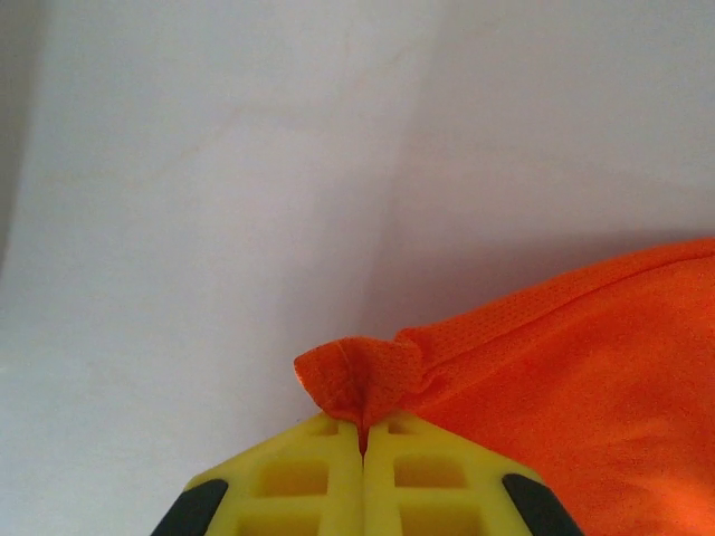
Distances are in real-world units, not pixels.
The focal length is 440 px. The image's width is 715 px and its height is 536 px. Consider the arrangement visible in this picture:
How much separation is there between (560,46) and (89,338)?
19.3 centimetres

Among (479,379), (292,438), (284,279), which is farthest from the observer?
(284,279)

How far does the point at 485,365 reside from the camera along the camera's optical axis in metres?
0.131

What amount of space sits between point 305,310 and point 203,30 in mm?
100

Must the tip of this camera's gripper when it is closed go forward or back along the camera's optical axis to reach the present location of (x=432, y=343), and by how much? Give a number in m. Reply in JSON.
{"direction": "forward", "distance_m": 0.031}

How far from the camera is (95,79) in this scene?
0.145 m

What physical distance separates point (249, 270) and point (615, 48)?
0.477ft

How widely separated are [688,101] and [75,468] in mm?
257

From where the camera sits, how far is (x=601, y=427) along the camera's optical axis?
0.487 ft

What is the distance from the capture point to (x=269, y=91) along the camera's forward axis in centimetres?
14.6

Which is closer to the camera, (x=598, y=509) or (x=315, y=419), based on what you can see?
(x=315, y=419)

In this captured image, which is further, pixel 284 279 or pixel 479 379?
pixel 284 279

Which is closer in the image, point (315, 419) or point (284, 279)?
point (315, 419)

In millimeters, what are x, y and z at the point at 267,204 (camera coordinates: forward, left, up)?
(152, 31, 22)

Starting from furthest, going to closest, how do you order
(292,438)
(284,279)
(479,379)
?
(284,279)
(479,379)
(292,438)

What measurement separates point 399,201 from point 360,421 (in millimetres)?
88

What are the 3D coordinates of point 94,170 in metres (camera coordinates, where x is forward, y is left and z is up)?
(0.149, 0.090, 0.033)

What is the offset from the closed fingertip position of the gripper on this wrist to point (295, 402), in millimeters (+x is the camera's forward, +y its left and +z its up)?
(68, 25, -15)

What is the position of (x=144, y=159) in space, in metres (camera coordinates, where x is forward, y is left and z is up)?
(0.149, 0.073, 0.037)

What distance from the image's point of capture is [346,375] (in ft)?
0.310

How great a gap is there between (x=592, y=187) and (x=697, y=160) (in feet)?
0.124

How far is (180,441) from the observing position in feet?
0.536

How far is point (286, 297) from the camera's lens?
15.6cm

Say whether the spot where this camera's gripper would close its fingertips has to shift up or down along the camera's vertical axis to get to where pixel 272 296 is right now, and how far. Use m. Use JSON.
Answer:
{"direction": "up", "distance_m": 0.025}

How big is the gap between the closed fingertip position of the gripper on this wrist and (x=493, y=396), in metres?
0.063

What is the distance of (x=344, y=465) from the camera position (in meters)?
0.068

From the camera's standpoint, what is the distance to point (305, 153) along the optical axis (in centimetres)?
14.9
